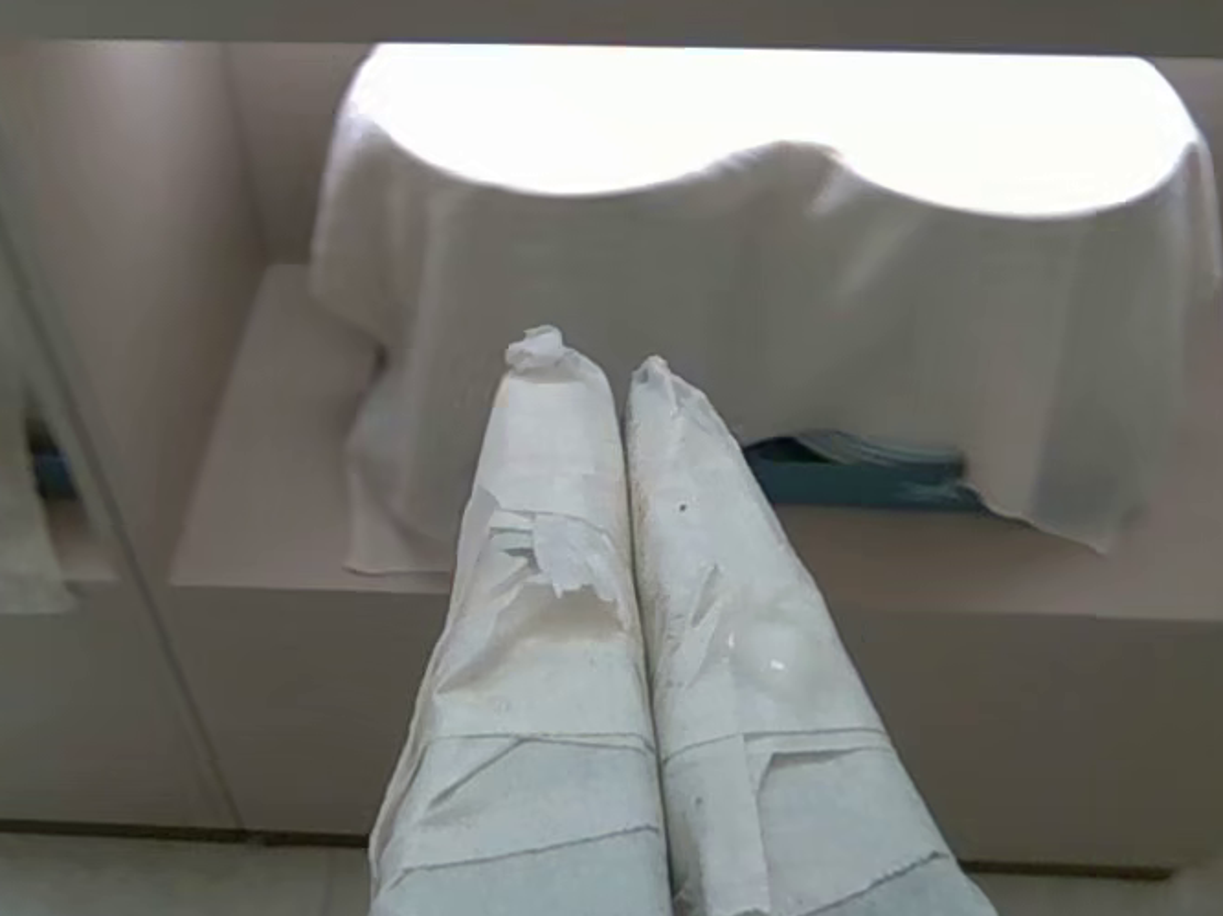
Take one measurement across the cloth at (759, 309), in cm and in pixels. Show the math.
True size ~ 54.5 cm
Edge pixels: (331, 309), (1190, 309)
Size in pixels = 1190 - 331 = 859 px
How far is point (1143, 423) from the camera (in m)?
0.759
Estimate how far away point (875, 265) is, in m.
0.677
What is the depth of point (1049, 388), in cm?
69.4
